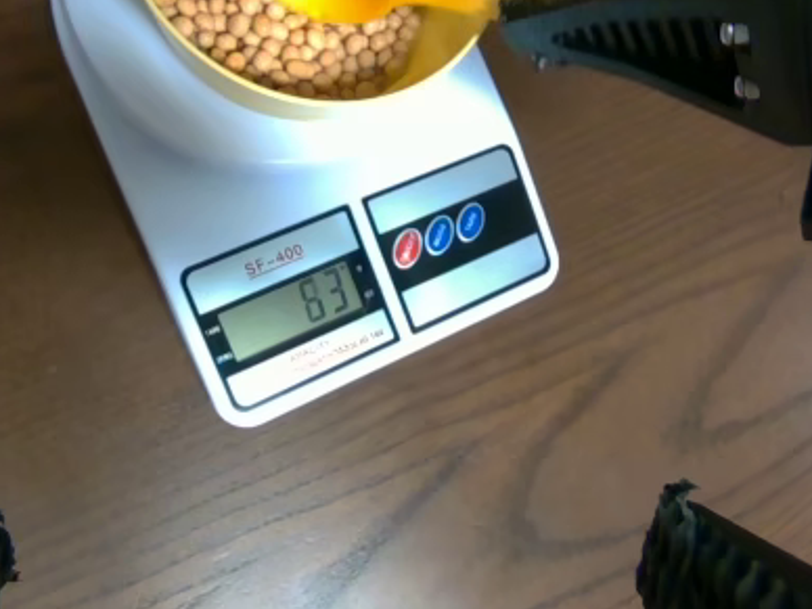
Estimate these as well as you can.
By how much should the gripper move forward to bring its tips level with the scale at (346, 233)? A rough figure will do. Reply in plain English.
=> The along-axis distance from the fingertips to the scale works out to 0.17 m.
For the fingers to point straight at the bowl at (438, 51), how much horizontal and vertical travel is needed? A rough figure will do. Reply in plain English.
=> In its own frame, the gripper should go toward the bowl by 0.04 m right and 0.05 m up.
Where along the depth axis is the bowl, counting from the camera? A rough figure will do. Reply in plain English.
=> The depth of the bowl is 0.22 m.
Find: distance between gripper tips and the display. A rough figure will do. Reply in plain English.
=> Straight-line range from the fingertips to the display: 0.16 m.
